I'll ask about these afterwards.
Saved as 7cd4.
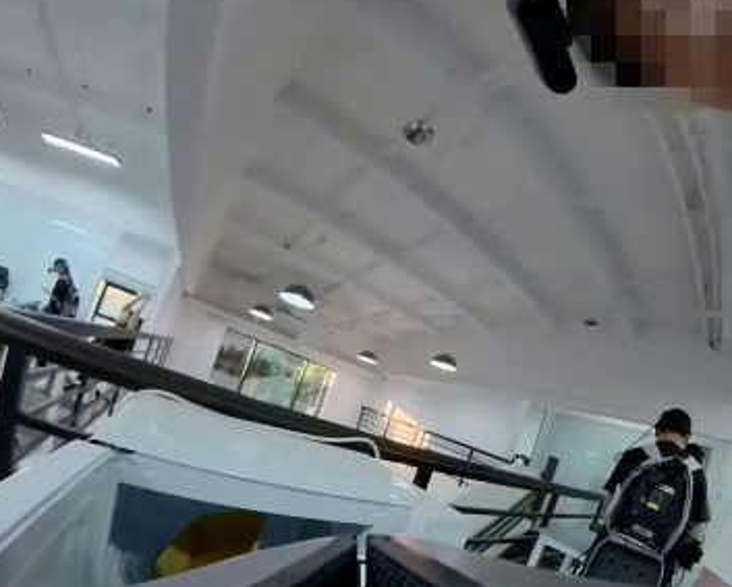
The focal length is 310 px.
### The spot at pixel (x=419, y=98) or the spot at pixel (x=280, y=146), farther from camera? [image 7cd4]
spot at pixel (x=280, y=146)

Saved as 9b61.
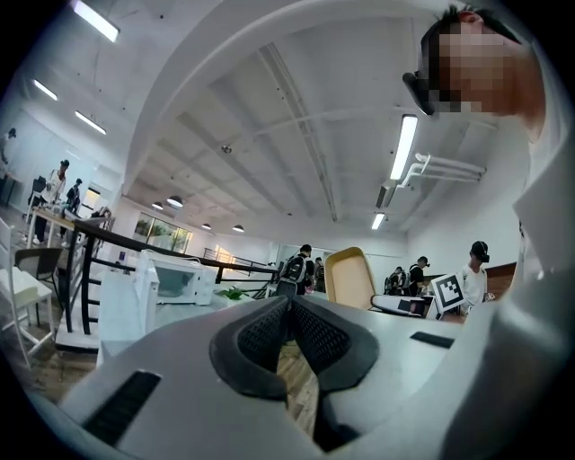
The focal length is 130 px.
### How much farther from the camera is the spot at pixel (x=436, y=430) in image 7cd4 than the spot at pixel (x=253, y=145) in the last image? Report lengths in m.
2.96

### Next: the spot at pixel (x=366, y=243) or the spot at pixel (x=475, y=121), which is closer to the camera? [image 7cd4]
spot at pixel (x=475, y=121)

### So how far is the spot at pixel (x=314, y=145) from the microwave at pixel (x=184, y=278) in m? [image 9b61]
2.73

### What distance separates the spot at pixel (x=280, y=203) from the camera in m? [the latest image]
5.94

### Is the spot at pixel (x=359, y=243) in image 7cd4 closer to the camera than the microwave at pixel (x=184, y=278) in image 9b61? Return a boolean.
False

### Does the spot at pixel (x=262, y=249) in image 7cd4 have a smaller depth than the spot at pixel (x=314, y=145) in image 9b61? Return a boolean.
False

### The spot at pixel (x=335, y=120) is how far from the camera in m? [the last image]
1.82

